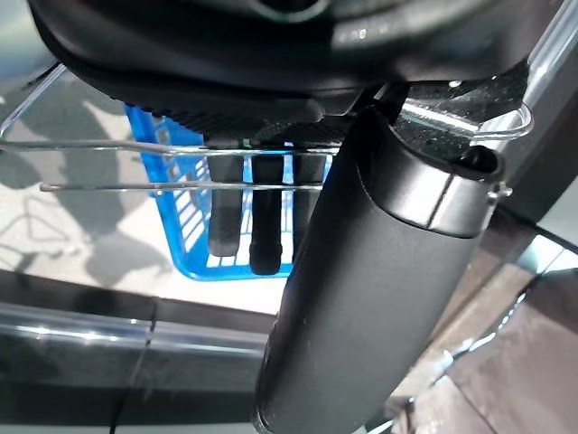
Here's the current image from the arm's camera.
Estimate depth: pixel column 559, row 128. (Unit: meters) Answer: ~0.618 meters
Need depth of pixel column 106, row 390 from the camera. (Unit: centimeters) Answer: ~64.0 centimeters
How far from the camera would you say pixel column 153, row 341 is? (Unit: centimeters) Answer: ~61.8 centimeters
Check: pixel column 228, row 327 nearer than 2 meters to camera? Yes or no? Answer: yes
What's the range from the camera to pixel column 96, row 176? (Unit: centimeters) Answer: ~56.6 centimeters
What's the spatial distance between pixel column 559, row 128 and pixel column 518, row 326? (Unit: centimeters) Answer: ~63.7 centimeters
